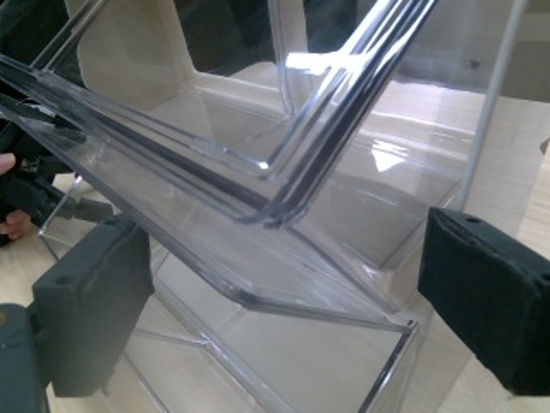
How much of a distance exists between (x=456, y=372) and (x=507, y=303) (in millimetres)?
185

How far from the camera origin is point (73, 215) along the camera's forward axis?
0.363m

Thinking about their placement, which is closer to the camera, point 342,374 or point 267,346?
point 342,374

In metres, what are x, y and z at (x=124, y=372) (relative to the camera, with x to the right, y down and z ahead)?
(-0.110, 0.122, 0.267)

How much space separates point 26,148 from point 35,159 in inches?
0.66

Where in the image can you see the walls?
(251,172)

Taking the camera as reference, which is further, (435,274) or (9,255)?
(9,255)

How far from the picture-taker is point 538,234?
0.986 ft

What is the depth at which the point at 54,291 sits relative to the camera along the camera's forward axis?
0.063 meters

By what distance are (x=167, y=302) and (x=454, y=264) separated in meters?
0.267

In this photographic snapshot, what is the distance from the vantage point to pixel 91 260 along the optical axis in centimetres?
7.1

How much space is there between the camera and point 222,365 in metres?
0.259

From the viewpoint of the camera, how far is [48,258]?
37.9cm

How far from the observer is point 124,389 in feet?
0.842

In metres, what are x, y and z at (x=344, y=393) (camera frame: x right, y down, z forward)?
(0.043, 0.115, 0.233)

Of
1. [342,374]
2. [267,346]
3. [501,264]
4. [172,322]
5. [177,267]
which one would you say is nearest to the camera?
[501,264]

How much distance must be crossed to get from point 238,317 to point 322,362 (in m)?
0.072

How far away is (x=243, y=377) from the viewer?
0.250 m
